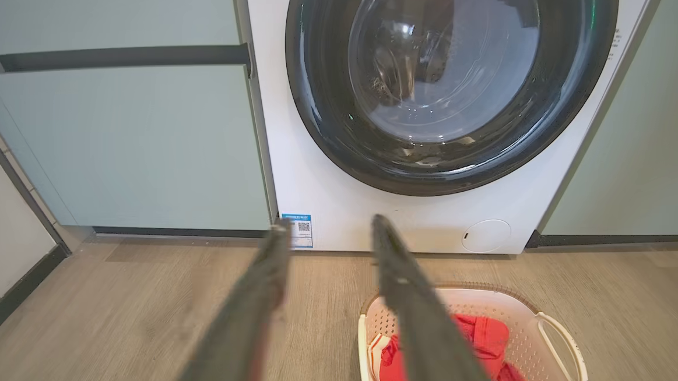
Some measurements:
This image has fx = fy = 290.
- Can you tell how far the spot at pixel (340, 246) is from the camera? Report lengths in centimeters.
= 71.6
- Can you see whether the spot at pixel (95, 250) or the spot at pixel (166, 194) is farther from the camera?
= spot at pixel (95, 250)
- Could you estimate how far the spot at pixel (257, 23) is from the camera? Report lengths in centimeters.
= 42.5
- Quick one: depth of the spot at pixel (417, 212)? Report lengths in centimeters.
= 63.8
